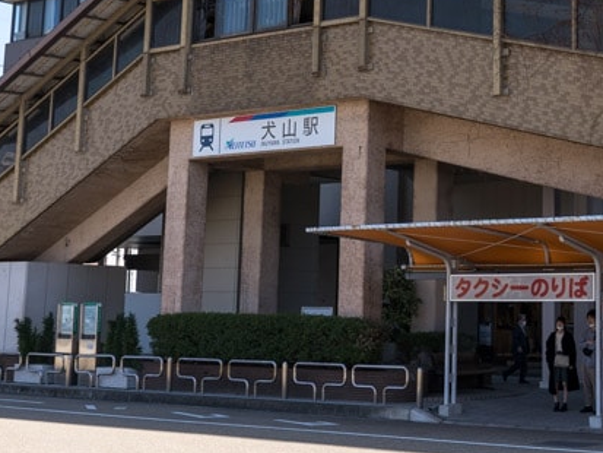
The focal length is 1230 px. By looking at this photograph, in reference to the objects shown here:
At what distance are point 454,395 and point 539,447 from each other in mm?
5137

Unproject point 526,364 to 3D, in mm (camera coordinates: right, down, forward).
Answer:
(5128, 3165, 28064)

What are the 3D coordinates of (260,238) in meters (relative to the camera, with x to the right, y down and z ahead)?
(-0.87, 0.25, 27.91)

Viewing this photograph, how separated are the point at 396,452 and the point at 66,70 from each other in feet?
57.2

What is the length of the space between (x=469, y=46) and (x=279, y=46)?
4.38 m

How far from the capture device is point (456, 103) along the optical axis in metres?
22.5

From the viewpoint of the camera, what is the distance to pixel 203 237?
1081 inches

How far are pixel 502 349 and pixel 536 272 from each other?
13.3 meters

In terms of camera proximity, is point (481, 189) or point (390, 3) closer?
point (390, 3)

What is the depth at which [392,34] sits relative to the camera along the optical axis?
2333cm

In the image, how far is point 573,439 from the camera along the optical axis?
54.5 feet

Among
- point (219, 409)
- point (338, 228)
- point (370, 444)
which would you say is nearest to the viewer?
point (370, 444)

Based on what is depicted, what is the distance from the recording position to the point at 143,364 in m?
26.2

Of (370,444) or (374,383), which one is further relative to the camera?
(374,383)

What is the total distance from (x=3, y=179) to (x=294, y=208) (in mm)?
6934

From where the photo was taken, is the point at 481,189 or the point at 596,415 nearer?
the point at 596,415

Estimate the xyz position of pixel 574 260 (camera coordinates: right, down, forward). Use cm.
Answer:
(448, 59, 1999)

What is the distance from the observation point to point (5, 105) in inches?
1198

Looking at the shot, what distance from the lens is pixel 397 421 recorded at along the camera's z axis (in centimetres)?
1971

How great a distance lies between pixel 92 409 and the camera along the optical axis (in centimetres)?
2196

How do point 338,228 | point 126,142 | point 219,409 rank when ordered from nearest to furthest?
point 338,228
point 219,409
point 126,142

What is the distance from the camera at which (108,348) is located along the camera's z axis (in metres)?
27.5

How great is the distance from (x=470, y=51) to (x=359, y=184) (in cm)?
333
